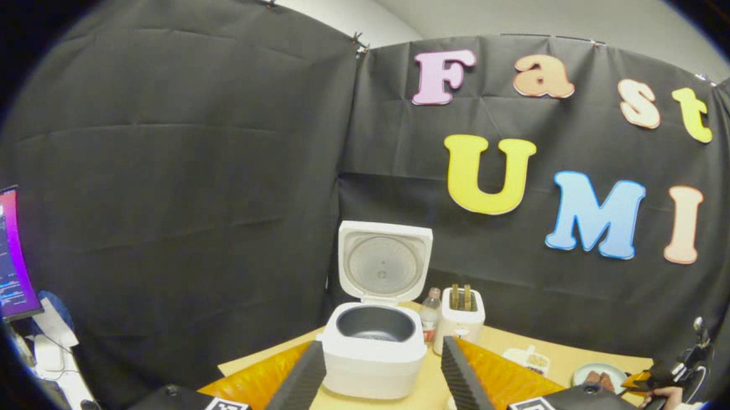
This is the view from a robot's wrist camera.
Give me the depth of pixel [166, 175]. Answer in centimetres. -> 72.2cm
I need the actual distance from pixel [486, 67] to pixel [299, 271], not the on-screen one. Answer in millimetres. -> 1410mm
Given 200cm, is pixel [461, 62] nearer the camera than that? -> yep
